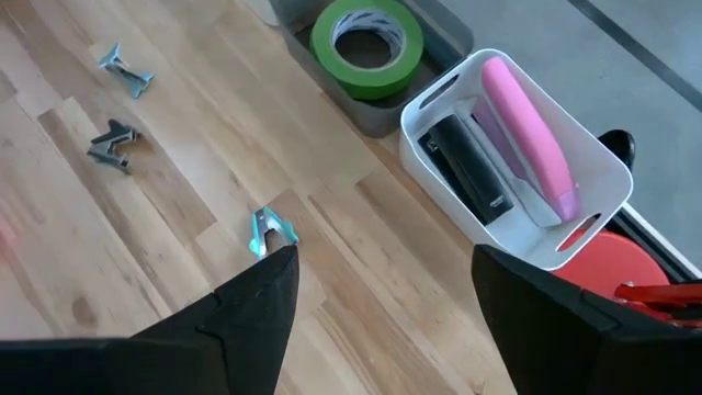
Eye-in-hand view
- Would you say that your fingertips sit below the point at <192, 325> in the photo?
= no
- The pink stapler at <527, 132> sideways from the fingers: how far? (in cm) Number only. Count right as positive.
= 15.1
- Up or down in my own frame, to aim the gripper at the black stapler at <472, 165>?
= down
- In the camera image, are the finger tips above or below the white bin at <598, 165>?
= below
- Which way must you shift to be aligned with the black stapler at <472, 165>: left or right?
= right
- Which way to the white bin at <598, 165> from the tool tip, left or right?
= right
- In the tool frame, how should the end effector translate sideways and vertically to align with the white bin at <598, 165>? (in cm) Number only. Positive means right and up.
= 22.2, -3.4
